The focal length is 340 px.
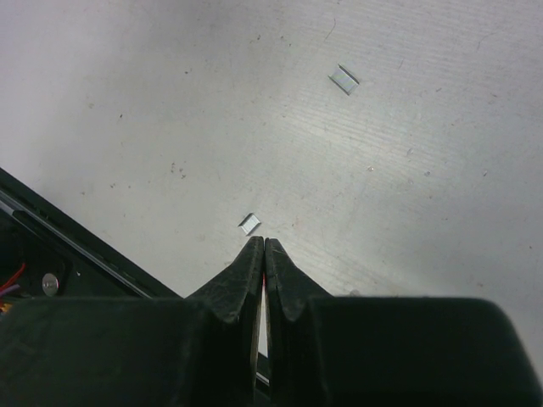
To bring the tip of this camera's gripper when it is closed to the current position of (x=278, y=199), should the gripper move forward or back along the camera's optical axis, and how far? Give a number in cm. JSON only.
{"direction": "forward", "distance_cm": 15.3}

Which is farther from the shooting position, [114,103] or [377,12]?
[114,103]

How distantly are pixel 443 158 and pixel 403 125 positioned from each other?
0.127 ft

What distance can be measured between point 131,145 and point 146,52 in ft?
0.342

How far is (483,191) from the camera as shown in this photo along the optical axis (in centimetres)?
23.9

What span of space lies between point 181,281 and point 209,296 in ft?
0.915

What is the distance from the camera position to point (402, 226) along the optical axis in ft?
0.854

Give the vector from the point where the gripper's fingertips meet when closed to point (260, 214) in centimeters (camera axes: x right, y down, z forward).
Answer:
(-0.6, -0.7, 16.0)

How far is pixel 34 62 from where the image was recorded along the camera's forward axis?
44.4 centimetres

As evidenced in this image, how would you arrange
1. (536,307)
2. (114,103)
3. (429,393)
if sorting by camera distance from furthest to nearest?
1. (114,103)
2. (536,307)
3. (429,393)

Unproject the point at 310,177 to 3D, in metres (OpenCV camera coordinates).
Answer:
(0.036, -0.021, 0.291)

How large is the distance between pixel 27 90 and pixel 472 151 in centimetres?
53.2

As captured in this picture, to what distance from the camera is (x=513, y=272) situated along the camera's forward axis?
0.231m

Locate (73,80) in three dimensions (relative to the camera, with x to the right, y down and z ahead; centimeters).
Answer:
(-24.5, -15.3, 41.3)

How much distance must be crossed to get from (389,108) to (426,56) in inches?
1.82

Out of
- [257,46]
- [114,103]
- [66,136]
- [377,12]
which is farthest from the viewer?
[66,136]

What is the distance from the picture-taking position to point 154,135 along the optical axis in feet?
1.179

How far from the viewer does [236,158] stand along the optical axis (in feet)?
1.049

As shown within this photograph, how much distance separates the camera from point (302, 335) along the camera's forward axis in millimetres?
36

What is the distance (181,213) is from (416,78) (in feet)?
0.808

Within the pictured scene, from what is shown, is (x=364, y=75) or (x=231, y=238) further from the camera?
(x=231, y=238)

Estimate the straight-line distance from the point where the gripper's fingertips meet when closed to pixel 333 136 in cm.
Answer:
16.3

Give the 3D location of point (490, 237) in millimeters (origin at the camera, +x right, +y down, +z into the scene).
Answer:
(158, 25, 237)

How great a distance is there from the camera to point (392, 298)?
34mm

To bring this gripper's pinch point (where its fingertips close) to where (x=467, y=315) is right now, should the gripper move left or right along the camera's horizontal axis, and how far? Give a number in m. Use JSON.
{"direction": "right", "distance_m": 0.023}

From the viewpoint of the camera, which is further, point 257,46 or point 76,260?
point 76,260

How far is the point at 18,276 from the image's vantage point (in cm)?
42.9
